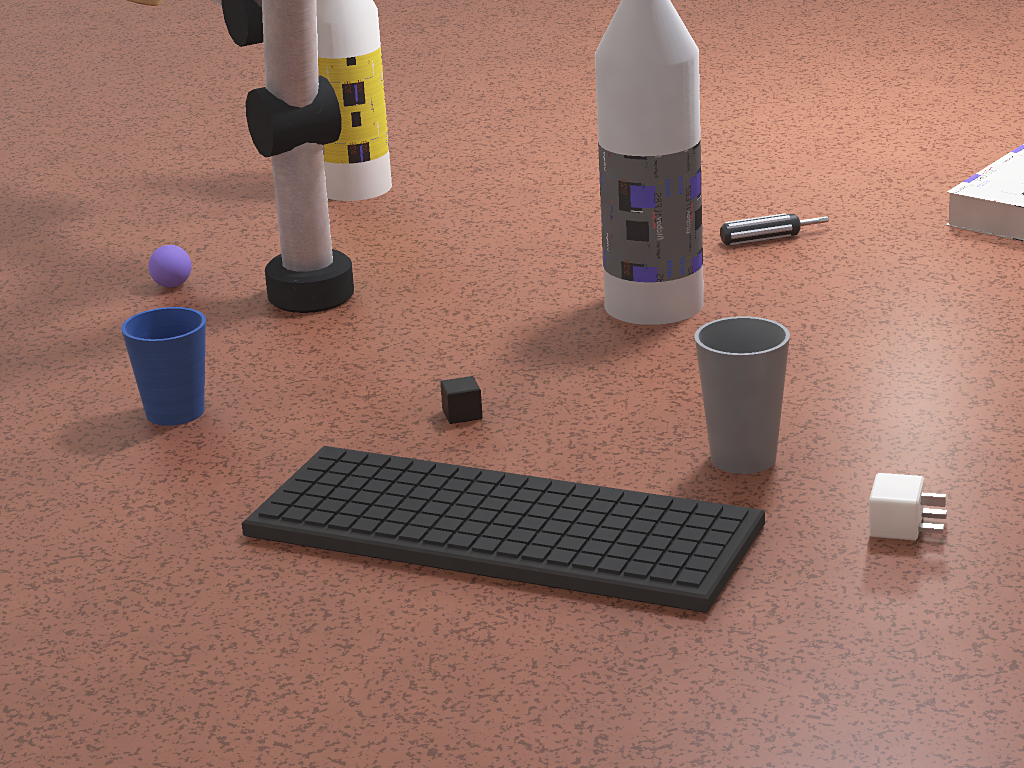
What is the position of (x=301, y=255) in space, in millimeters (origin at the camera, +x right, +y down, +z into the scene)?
(-189, -115, 2014)

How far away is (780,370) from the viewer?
1.66 metres

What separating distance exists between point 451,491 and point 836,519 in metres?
0.28

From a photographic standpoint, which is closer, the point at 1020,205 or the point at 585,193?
the point at 1020,205

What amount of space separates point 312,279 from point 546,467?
38.6 cm

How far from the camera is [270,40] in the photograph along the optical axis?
192.5 centimetres

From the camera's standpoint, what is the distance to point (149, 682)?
1.47 m

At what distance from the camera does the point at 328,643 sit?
59.22 inches

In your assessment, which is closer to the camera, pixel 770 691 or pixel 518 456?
pixel 770 691

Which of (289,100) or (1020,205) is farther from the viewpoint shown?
(1020,205)

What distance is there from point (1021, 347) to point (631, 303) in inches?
13.14

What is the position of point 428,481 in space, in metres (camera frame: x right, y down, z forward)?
(-0.062, 0.073, 1.673)

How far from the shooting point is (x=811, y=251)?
2.09 metres

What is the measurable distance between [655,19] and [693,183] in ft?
0.49

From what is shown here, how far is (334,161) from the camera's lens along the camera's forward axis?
89.28 inches

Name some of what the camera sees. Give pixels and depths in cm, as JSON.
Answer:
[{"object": "cube", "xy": [461, 399], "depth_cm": 179.1}, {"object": "screwdriver", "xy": [764, 228], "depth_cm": 210.9}]

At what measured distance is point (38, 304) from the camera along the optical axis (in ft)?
6.81

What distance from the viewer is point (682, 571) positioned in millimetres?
1532
